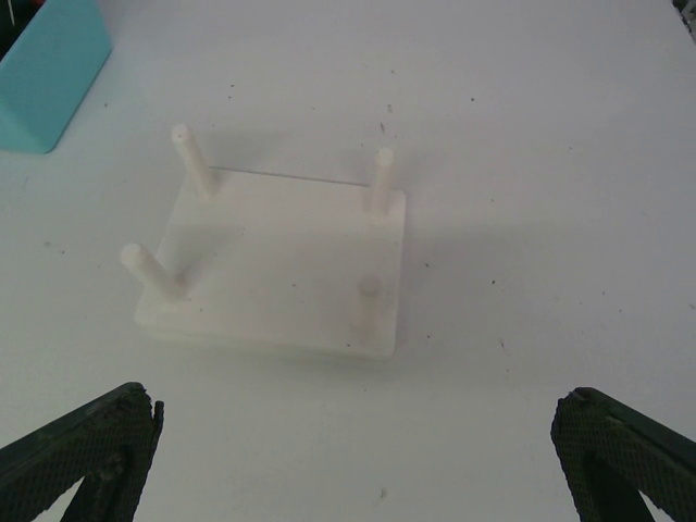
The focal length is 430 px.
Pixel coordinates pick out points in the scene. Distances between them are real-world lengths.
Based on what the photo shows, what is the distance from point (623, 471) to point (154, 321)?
0.257 m

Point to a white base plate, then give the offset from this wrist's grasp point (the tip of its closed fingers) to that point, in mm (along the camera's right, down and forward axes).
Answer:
(284, 273), offset (-44, -26, 189)

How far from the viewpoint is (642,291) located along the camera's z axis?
0.964 feet

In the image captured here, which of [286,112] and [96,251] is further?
[286,112]

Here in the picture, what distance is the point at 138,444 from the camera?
0.286ft

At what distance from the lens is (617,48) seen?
41.3 centimetres

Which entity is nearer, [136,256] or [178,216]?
[136,256]

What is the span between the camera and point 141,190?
0.321 metres

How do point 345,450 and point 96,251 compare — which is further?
point 96,251

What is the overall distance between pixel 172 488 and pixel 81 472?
193 millimetres

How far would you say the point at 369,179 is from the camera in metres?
0.332

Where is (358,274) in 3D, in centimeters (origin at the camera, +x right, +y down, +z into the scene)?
(0.6, 0.8, 28.5)

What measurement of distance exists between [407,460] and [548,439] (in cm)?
8.5

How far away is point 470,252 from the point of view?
0.998ft

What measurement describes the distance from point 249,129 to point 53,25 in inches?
6.08

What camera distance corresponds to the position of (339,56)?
39.6cm

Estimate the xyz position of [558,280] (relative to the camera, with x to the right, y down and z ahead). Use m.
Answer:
(0.146, 0.012, 0.297)

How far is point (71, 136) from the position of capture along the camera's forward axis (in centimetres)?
34.4
